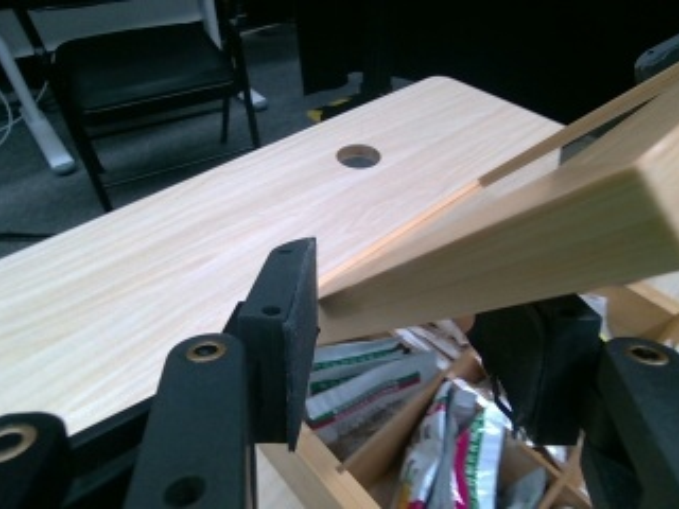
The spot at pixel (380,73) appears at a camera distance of 1.6 metres.
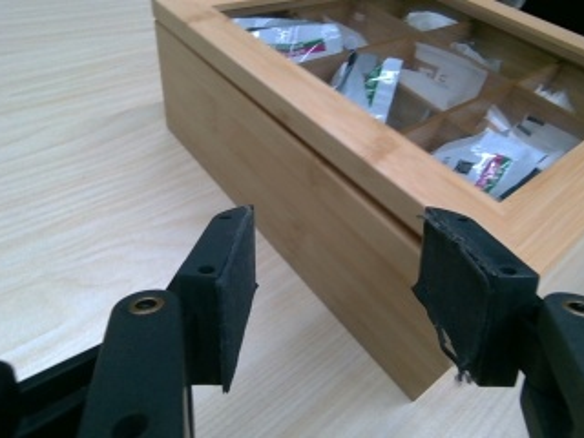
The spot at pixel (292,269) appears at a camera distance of 0.2 metres.
